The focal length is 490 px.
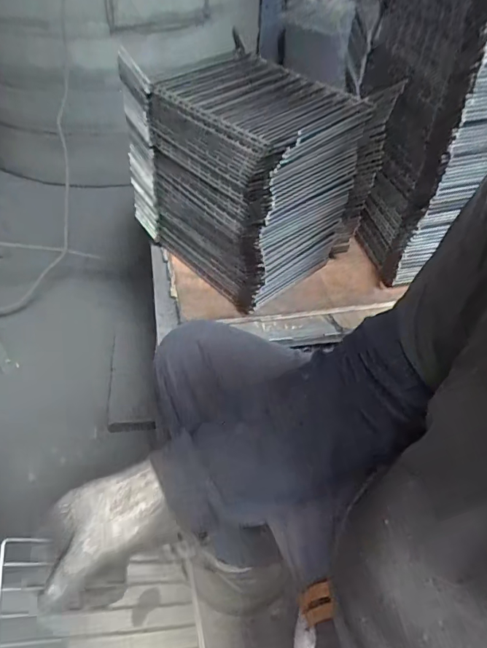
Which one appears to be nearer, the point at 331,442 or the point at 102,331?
the point at 331,442

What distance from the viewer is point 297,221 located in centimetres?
66.5

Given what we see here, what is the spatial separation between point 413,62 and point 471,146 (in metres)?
0.135

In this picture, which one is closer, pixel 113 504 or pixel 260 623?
pixel 113 504

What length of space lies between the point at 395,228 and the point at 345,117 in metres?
0.217

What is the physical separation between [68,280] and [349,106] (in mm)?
960

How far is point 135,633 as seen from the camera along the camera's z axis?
661 mm

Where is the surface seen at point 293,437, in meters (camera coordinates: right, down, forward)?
(0.046, 0.104, 0.450)

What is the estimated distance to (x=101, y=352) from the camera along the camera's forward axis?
144.6 centimetres

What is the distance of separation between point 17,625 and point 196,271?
0.528 meters

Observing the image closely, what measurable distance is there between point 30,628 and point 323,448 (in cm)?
44.6

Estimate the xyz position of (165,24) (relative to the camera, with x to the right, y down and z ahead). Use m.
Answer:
(-0.226, -0.871, 1.433)

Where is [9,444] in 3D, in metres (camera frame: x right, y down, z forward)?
(-0.558, 0.287, 1.175)

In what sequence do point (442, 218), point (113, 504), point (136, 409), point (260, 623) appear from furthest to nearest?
point (136, 409), point (260, 623), point (442, 218), point (113, 504)

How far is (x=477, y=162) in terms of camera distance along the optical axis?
658 mm

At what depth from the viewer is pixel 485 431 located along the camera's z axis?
0.951 feet

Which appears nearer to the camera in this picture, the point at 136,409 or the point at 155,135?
the point at 155,135

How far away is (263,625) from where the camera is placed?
856mm

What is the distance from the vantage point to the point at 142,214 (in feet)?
2.615

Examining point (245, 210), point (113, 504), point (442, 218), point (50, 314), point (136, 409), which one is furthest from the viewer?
point (50, 314)

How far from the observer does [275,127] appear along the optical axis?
1.918 feet

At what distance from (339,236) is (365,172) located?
116 mm

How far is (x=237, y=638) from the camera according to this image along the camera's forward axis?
83.9 centimetres
